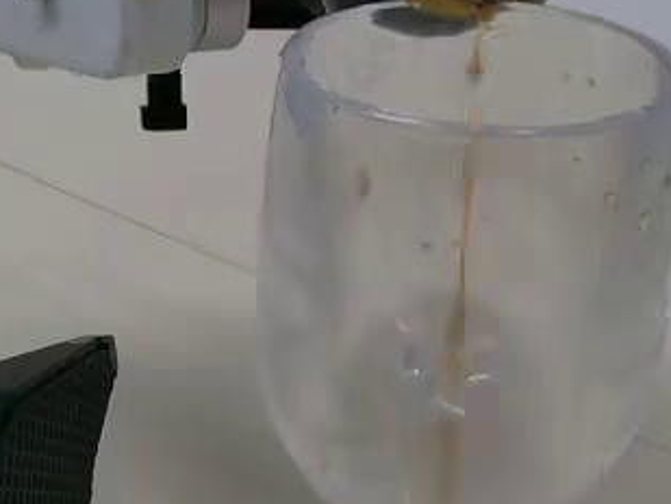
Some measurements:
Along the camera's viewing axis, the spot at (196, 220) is 44 cm out.
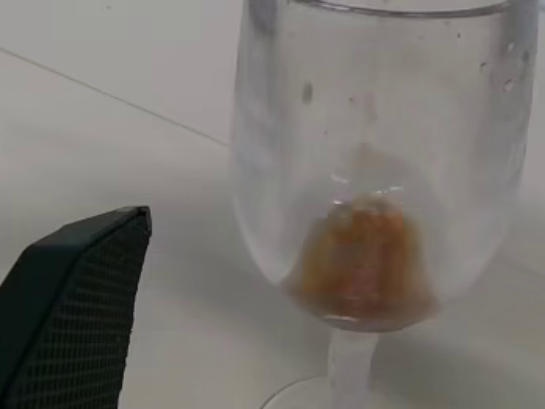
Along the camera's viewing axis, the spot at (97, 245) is 8 cm out.
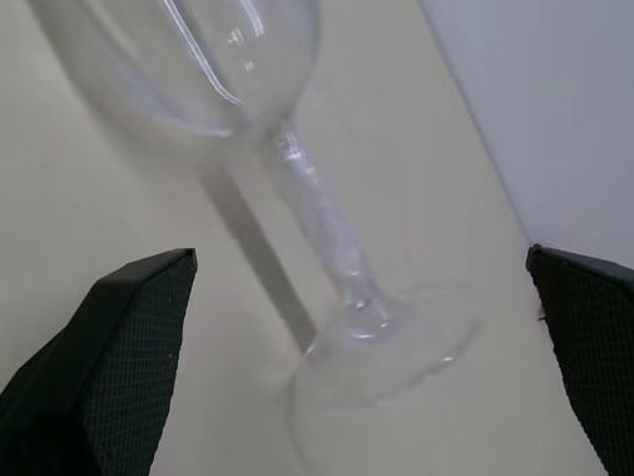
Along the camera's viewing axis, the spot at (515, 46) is 43 cm out.
